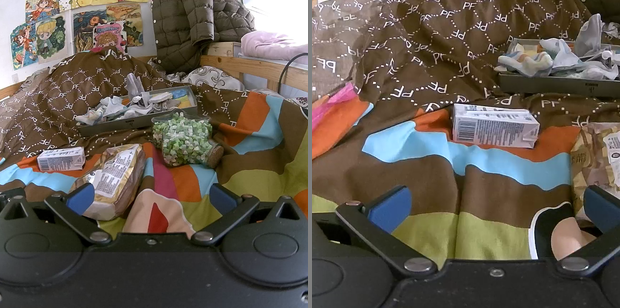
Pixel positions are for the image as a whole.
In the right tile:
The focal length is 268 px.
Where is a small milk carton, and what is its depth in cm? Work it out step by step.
Position in the image: (494, 127)
Opposite edges: (452, 123), (538, 129)
Span in the image = sqrt((538 - 452)^2 + (129 - 123)^2) = 86 px
True span: about 11.5 cm
Distance = focal length * true span / span in the image = 268 * 11.5 / 86 = 35.8 cm
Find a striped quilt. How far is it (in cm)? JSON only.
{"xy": [430, 173], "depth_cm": 23.3}
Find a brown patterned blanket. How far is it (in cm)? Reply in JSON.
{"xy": [441, 20], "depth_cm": 62.4}
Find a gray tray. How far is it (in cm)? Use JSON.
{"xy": [583, 86], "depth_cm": 45.6}
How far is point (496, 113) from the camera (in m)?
0.36
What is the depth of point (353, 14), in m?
0.53
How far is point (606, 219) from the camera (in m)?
0.10
